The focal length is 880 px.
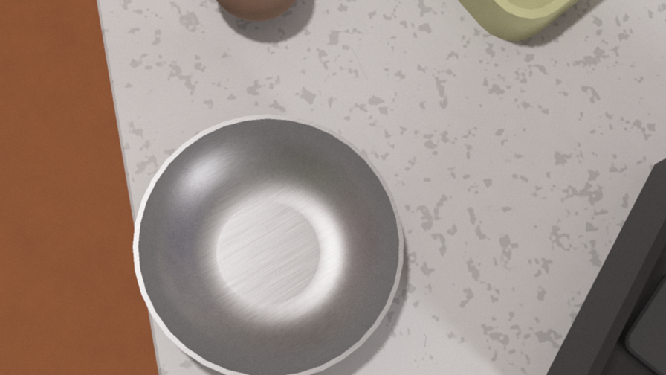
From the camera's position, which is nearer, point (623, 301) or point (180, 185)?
point (623, 301)

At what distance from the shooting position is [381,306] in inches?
22.22

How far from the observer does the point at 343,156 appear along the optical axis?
1.945 feet

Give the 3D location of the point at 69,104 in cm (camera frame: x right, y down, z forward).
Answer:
(-43.8, -13.8, 145.5)

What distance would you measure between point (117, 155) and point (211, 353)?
37.24 inches

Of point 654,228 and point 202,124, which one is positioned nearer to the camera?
point 654,228

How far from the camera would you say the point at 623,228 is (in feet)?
2.070

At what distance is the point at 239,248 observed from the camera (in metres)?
0.596

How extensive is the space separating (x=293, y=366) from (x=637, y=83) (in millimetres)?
337

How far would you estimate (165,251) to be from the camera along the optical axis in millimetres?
576

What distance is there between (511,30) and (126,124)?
286mm

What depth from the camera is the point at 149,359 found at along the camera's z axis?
4.504ft

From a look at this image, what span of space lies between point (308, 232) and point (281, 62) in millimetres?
128

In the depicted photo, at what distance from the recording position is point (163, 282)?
1.863 feet

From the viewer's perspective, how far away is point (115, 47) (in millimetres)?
624

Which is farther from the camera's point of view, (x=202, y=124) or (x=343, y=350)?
(x=202, y=124)

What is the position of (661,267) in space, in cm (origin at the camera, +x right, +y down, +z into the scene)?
(23.6, 5.7, 62.7)
